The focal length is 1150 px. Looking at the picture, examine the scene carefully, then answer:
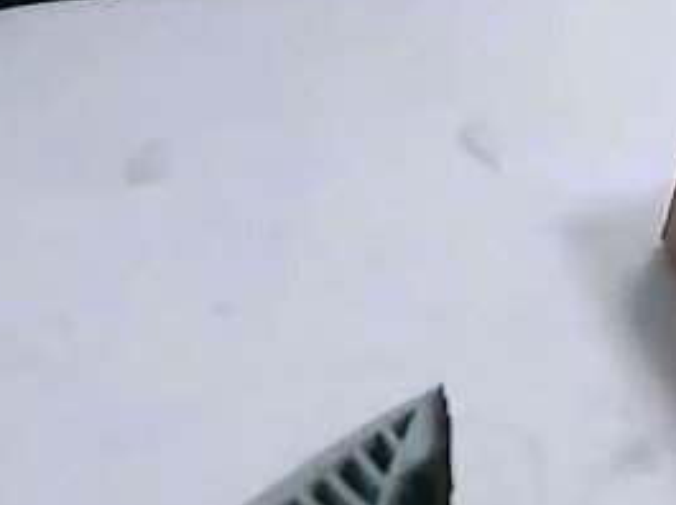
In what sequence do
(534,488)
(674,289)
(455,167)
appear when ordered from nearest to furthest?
(534,488)
(674,289)
(455,167)

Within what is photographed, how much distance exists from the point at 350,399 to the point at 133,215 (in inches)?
4.13

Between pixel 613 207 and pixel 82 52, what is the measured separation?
0.212 metres

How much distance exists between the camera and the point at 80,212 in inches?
15.61

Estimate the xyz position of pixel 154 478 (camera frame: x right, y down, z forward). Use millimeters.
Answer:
(-48, 60, 323)

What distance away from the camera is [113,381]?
34.6 cm

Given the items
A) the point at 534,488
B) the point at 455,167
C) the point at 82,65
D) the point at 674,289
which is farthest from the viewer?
the point at 82,65

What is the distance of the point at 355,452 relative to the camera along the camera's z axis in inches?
4.53

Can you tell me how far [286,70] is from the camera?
1.487 ft

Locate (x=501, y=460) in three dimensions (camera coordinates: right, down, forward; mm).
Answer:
(45, 58, 322)

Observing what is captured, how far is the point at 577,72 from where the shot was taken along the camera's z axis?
454 mm

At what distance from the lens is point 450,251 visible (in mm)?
381

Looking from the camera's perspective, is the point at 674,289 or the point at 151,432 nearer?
the point at 151,432

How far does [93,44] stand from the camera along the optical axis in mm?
464

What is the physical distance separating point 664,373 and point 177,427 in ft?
0.469

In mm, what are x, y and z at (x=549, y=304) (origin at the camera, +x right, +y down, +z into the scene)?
(67, 17, 364)

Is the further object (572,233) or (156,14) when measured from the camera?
(156,14)

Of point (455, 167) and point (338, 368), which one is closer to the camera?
point (338, 368)

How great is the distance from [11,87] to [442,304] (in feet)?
0.612

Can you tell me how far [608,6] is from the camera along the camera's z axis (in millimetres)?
490

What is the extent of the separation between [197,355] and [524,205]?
0.403 ft

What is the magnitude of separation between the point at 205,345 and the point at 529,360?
97 millimetres

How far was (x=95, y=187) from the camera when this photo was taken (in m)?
0.405
